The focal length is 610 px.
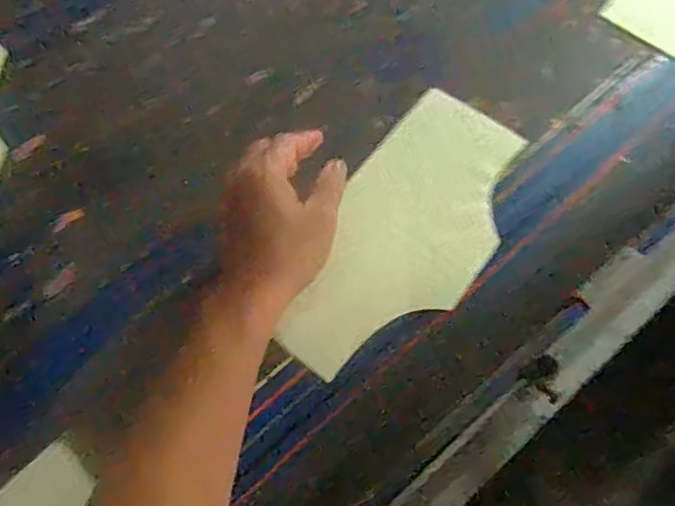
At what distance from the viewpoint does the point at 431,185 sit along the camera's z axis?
1.961 ft

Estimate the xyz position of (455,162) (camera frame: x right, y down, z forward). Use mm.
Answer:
(117, -90, 602)

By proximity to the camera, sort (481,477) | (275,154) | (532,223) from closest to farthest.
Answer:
(275,154), (481,477), (532,223)

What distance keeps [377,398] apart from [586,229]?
0.866 feet

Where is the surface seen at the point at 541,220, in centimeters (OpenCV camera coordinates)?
(19.8, -3.2, 59.1)

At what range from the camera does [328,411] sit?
1.763 ft

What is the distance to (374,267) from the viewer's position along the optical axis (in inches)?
22.36

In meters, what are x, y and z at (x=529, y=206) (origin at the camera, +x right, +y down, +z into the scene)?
(0.187, -0.046, 0.593)

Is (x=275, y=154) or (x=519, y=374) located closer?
(x=275, y=154)

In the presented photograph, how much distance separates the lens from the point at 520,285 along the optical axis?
567 millimetres

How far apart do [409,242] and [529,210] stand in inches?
4.85

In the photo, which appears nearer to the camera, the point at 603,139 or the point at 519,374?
the point at 519,374

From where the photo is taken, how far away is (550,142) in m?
0.610

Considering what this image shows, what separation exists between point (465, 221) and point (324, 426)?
234 millimetres

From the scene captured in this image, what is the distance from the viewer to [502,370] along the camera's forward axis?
53.9 centimetres

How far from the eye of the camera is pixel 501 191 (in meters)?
0.595

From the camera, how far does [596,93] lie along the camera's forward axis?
0.636m

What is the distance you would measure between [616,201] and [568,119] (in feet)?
0.315

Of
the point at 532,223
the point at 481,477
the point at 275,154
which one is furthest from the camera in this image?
the point at 532,223

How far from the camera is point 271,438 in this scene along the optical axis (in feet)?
1.710

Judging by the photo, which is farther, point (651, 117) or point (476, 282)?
point (651, 117)

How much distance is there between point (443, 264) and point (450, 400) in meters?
0.125

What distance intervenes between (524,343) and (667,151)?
26.4cm
